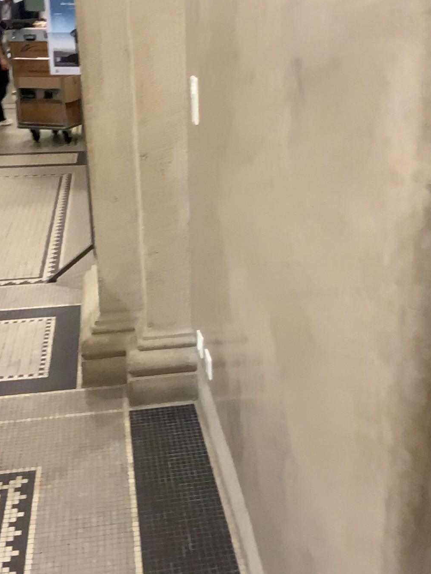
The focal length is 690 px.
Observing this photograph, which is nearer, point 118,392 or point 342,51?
point 342,51

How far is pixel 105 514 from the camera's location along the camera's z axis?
212 centimetres

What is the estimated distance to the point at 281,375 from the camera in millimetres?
1298

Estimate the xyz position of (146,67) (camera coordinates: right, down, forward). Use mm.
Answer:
(-231, -740, 2287)

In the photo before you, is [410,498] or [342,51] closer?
[410,498]

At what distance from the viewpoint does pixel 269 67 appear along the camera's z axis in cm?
121

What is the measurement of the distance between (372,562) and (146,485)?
1.47 meters

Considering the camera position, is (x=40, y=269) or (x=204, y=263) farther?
(x=40, y=269)

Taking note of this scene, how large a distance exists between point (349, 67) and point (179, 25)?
5.09 feet

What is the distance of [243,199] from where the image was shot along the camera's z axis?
1526mm

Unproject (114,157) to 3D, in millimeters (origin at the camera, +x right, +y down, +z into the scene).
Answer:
(-371, -478, 2517)

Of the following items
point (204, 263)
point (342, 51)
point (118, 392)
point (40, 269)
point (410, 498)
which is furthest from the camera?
point (40, 269)

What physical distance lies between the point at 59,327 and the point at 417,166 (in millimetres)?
2788

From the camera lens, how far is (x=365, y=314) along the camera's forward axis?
0.82 meters

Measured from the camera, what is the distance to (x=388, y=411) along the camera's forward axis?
76cm

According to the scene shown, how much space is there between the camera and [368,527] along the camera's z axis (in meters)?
0.86

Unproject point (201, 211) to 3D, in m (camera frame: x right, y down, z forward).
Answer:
(-0.04, -0.24, 2.18)

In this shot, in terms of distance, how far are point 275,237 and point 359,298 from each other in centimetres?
44

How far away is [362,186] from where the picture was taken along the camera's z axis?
2.61 ft

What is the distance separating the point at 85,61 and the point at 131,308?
3.11 feet

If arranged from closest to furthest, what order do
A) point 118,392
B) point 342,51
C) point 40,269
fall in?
point 342,51 < point 118,392 < point 40,269

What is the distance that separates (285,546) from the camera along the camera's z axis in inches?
53.5

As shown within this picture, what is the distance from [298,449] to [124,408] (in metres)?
1.53
